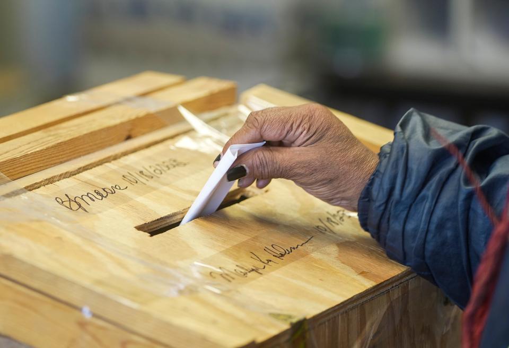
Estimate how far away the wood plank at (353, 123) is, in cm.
147.8
